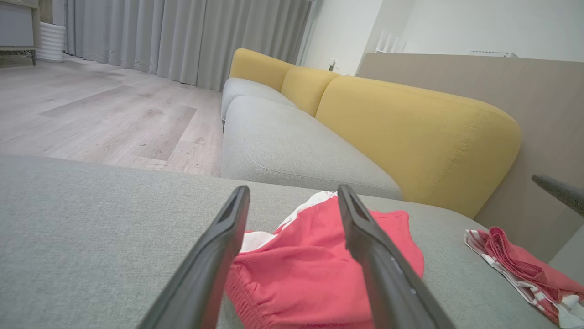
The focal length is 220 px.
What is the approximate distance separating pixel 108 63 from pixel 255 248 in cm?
383.8

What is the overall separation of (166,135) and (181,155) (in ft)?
0.957

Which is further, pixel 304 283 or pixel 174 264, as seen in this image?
pixel 174 264

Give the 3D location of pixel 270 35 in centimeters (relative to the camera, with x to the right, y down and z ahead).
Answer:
(-30.6, -201.8, 320.9)

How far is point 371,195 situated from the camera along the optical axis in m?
0.688

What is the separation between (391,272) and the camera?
0.211ft

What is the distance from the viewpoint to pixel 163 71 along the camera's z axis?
3.044 m

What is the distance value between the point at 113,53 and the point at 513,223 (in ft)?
13.368

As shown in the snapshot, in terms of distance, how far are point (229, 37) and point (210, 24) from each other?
28.8cm

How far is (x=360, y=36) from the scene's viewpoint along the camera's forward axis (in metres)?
1.848

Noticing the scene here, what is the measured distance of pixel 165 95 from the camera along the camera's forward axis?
2.217m

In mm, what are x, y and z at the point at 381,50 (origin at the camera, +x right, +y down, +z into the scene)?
(708, -975, 1740)

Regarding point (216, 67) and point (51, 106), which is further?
point (216, 67)

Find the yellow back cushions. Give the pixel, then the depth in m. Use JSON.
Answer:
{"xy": [411, 132], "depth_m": 0.827}

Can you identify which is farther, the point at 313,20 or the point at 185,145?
the point at 313,20

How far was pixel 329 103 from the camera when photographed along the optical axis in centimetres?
150.2

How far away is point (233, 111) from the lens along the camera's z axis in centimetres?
117.2

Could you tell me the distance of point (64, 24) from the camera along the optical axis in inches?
96.40

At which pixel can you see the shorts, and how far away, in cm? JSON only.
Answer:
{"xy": [310, 270], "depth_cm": 19.4}
